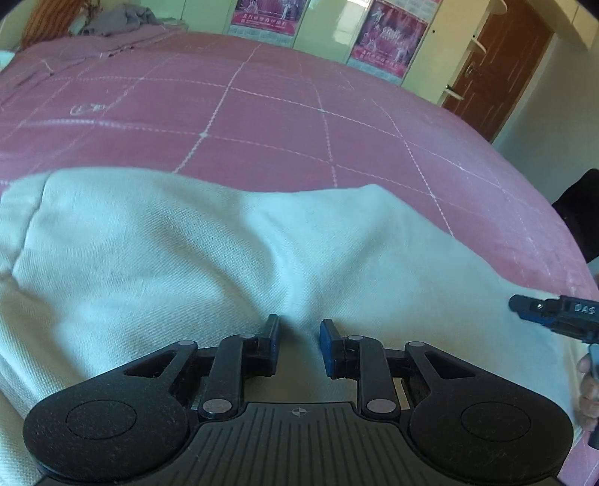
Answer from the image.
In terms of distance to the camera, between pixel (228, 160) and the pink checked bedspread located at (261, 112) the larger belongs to the pink checked bedspread located at (261, 112).
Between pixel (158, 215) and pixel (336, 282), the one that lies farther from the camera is pixel (336, 282).
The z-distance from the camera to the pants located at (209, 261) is 15.0 centimetres.
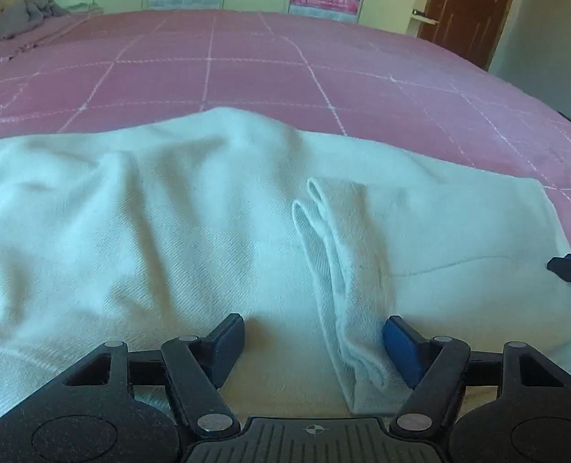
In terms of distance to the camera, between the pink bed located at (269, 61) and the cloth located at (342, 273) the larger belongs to the pink bed.
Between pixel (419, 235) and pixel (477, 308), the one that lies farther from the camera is pixel (419, 235).
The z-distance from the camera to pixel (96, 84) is 38.3 centimetres.
